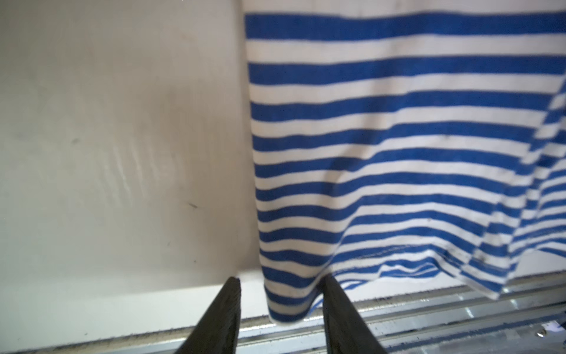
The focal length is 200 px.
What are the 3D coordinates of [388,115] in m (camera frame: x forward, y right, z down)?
(0.061, 0.033, -0.018)

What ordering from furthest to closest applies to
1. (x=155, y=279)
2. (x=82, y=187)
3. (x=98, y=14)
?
(x=155, y=279) > (x=82, y=187) > (x=98, y=14)

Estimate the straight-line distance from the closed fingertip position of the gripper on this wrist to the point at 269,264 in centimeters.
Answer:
1.5

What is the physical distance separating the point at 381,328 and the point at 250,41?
193 millimetres

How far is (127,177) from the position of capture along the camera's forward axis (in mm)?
71

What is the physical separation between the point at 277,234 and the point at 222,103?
0.052 m

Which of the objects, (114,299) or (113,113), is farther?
(114,299)

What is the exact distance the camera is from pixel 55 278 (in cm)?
8.8

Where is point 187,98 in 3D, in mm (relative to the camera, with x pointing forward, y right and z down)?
(62, -30, -23)

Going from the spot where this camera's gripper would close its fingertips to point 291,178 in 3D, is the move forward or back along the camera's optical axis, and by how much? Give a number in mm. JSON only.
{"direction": "back", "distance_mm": 21}

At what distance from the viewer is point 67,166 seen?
66mm

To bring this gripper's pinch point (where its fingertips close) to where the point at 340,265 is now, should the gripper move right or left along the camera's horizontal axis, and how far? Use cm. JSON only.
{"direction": "right", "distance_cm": 3.0}

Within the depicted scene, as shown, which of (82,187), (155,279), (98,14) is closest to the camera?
(98,14)

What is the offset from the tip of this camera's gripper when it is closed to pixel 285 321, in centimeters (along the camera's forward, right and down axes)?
(0.5, 0.2, 1.7)

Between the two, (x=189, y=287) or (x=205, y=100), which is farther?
(x=189, y=287)

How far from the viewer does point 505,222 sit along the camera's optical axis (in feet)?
0.272

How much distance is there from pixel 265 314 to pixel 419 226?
0.327 ft

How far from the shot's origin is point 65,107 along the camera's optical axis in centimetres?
5.8

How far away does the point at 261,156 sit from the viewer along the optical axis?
68mm

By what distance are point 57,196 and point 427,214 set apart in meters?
0.147

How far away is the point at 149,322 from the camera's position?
0.111m

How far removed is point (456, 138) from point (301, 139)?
5.4cm

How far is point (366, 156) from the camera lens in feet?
0.225

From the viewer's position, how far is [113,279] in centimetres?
9.3

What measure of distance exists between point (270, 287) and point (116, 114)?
8.7 centimetres

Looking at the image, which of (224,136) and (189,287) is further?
(189,287)

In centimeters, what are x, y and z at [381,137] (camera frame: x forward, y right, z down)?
(6.5, 3.3, -1.2)
